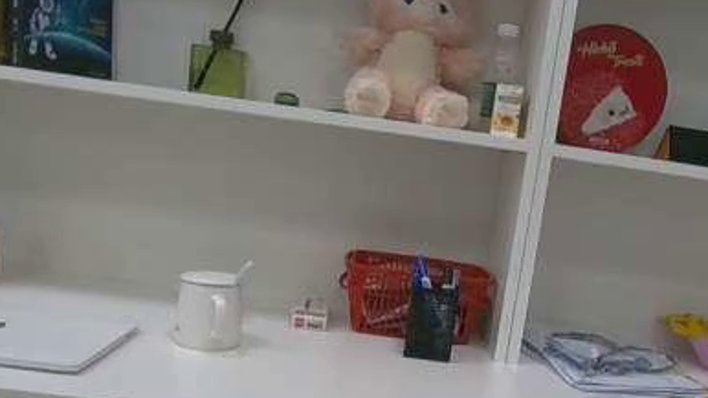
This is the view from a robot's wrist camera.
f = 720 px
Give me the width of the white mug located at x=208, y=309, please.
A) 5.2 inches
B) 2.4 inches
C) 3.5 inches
C) 3.5 inches
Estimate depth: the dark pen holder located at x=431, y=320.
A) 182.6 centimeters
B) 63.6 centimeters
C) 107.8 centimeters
C) 107.8 centimeters
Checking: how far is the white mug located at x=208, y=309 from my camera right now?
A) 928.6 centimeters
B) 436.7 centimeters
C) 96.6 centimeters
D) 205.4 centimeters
C) 96.6 centimeters
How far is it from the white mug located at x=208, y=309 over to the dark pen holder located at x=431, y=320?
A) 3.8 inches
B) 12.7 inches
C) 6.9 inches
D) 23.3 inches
B) 12.7 inches
